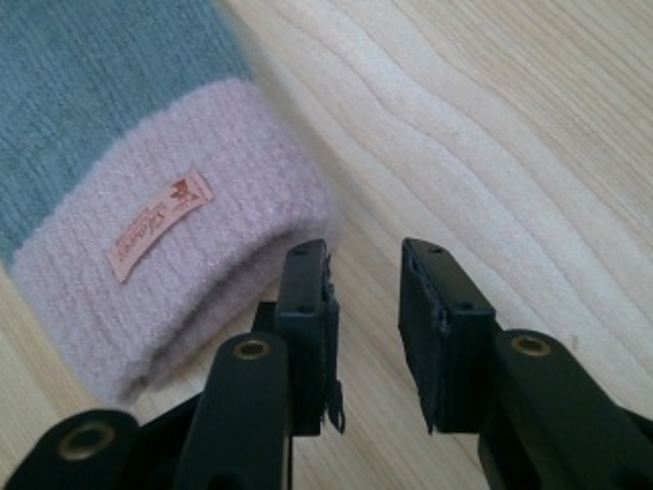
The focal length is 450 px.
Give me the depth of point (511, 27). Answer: Close to 0.154 m.
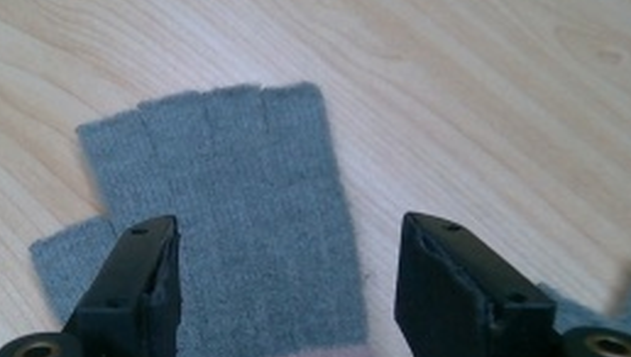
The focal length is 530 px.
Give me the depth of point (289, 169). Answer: Close to 0.198 m.
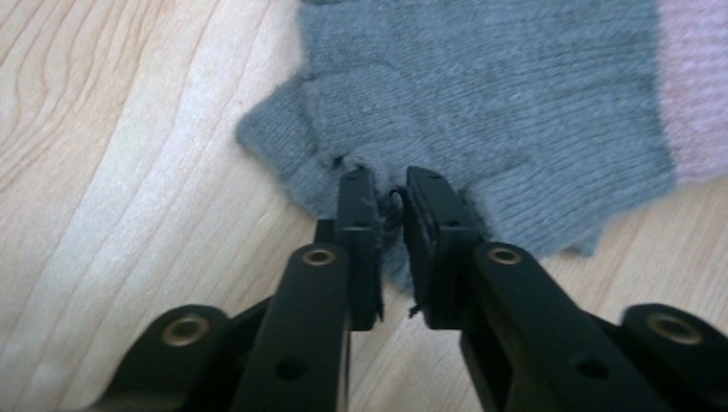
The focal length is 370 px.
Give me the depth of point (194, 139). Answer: Close to 0.117 m.
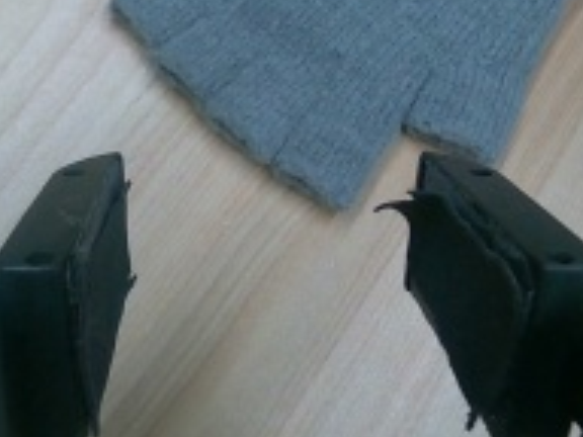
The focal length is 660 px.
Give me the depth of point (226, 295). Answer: Close to 0.172 m.
